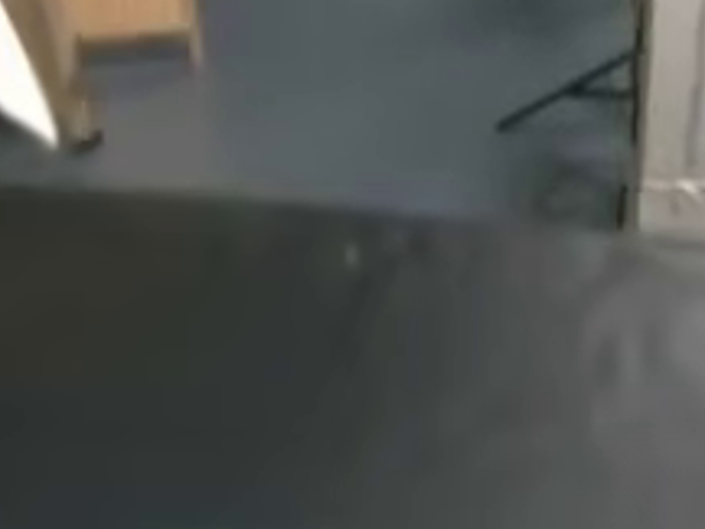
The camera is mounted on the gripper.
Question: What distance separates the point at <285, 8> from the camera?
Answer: 319.5 cm.

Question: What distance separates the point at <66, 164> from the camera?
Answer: 246.1 cm.

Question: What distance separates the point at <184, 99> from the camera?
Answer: 270.4 cm.

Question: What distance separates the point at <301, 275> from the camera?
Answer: 50.5 cm.

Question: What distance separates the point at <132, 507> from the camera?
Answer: 38.5 cm.

